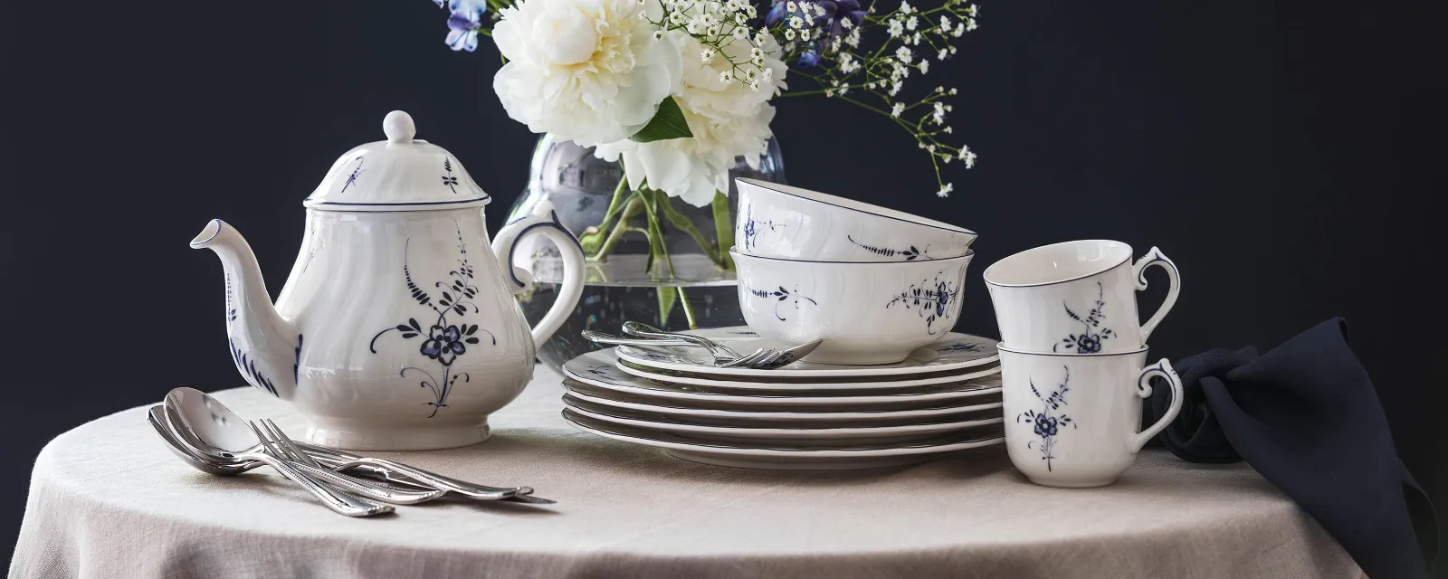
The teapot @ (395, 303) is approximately two hundred twenty-eight millimetres in width.
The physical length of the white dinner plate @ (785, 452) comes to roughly two hundred sixty-three millimetres.
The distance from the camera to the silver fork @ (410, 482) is one thousand eighty-one millimetres.
